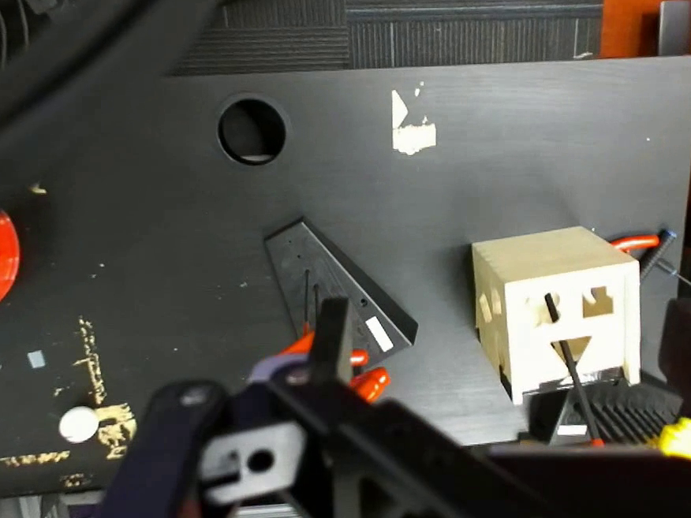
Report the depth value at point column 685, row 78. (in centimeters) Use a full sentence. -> Point column 685, row 78 has a depth from the camera of 64 centimeters.
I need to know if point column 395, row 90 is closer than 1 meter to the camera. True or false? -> True.
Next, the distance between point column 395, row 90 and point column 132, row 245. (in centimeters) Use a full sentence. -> The distance separating point column 395, row 90 and point column 132, row 245 is roughly 35 centimeters.
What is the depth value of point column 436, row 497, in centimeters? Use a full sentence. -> The distance between the lens and point column 436, row 497 is 8 centimeters.
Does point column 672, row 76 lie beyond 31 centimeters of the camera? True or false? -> True.
